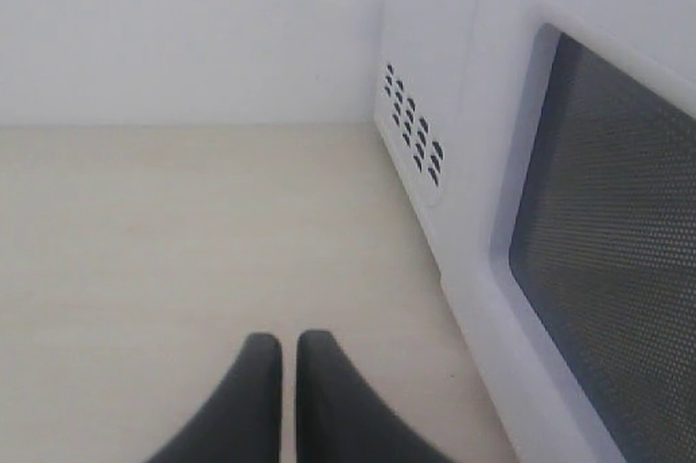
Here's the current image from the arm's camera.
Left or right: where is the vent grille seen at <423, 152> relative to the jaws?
Right.
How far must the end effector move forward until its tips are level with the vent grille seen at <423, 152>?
35.5 cm.
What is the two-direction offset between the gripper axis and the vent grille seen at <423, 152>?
Right by 9.1 cm, then down by 4.3 cm.
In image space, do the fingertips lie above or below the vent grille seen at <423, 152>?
Below.
